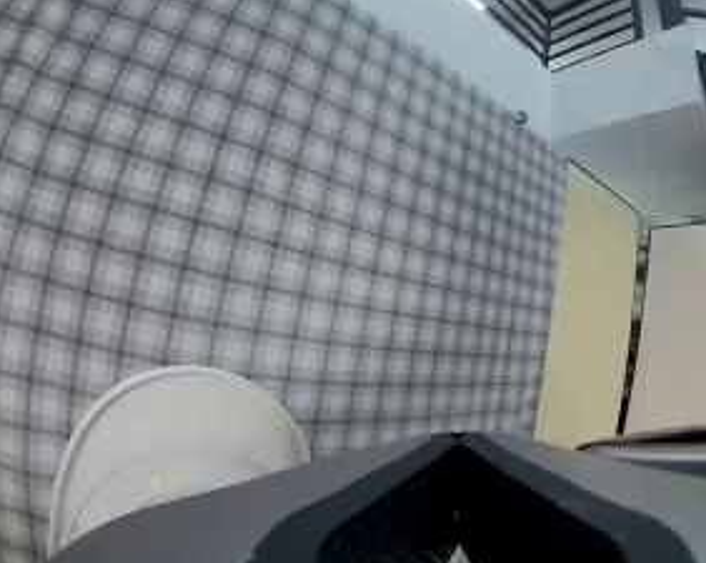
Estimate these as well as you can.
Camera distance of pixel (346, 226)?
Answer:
The depth is 81.1 cm.
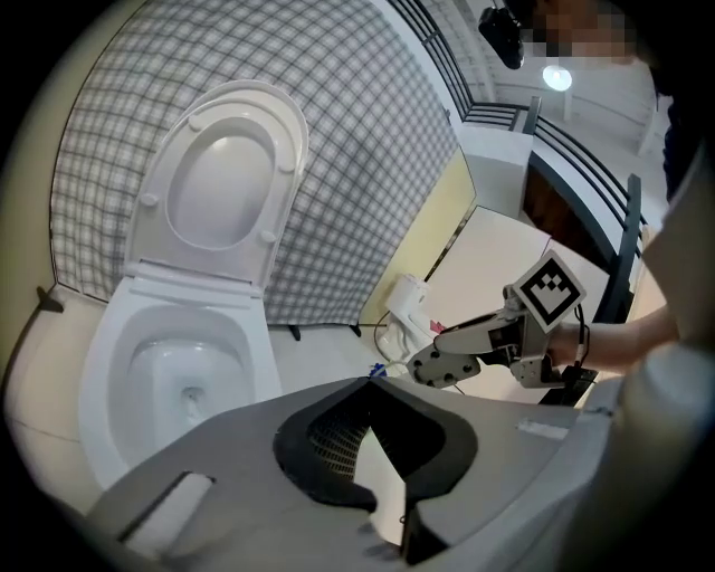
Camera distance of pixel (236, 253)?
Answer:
The depth is 36.3 cm.
